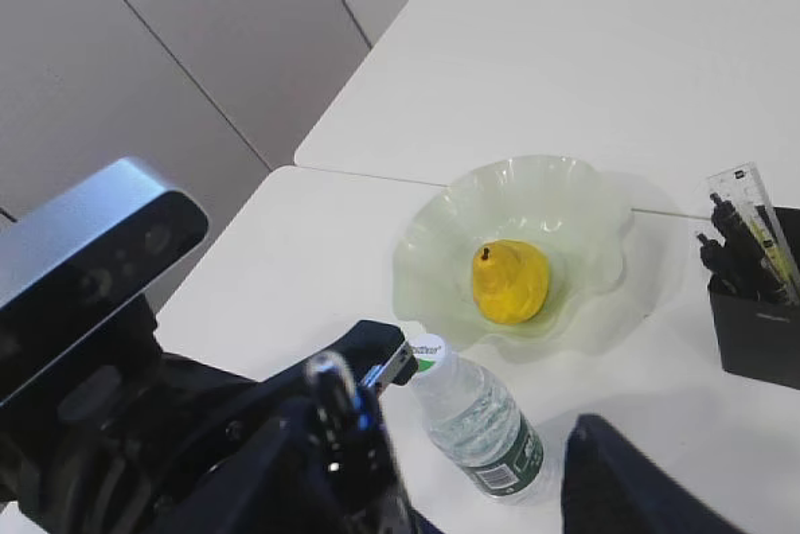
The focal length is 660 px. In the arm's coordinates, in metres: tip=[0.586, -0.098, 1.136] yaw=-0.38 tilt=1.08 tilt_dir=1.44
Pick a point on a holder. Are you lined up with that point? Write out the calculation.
Holder: pixel (777, 343)
Where the gripper would land if lowered straight down: below the picture
Error right in the picture: about 0.106 m
Error up in the picture: about 0.165 m
Picture right, in the arm's axes = (cos(yaw), sin(yaw)) = (cos(-0.38), sin(-0.38)) = (0.929, -0.371)
Picture up, in the arm's axes = (-sin(yaw), cos(yaw)) = (0.371, 0.929)
Move = error right * picture right + error up * picture up = 0.106 * (0.929, -0.371) + 0.165 * (0.371, 0.929) = (0.160, 0.114) m
Target = tip + move = (0.586, -0.098) + (0.160, 0.114) = (0.746, 0.016) m
Distance to move = sqrt(0.160^2 + 0.114^2) = 0.196 m
Lined up (within 0.02 m)? 0.196 >= 0.02, so no
